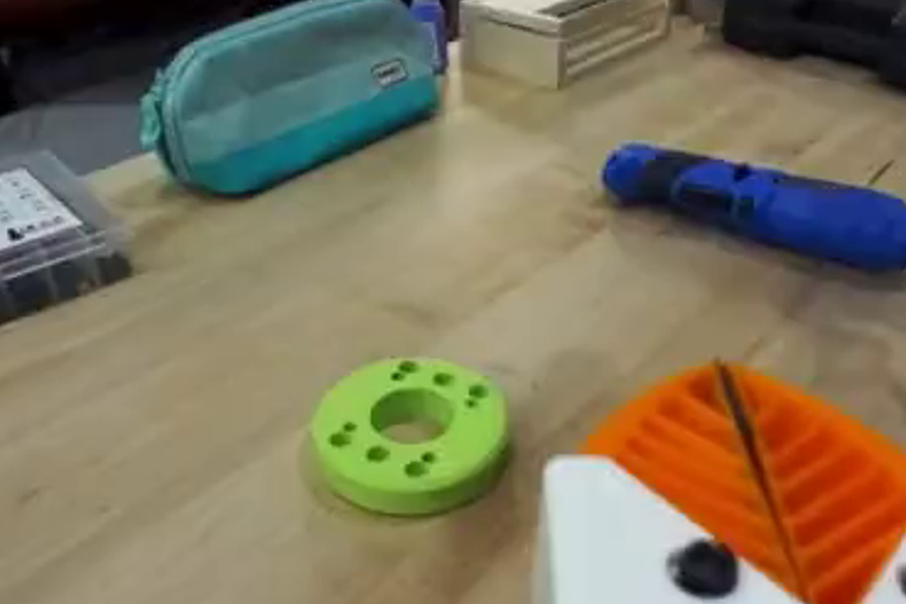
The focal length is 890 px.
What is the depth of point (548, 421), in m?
0.434
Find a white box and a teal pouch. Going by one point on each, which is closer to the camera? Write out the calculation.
White box: at (565, 15), depth ≈ 76.1 cm
Teal pouch: at (286, 87), depth ≈ 62.1 cm
Compare the depths: 62.1 < 76.1
Closer to the camera: teal pouch
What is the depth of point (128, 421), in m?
0.429
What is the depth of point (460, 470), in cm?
38.0
